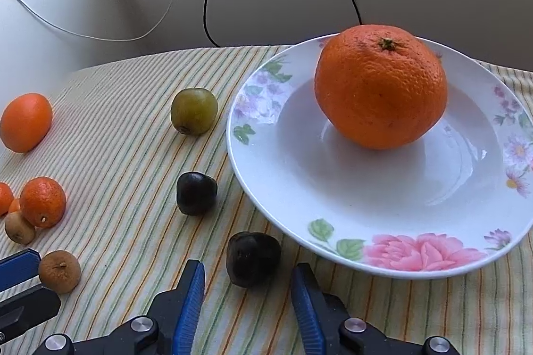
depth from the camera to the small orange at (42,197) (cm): 17.3
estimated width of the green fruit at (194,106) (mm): 32
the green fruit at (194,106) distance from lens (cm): 18.3
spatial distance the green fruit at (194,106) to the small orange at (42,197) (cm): 12.8
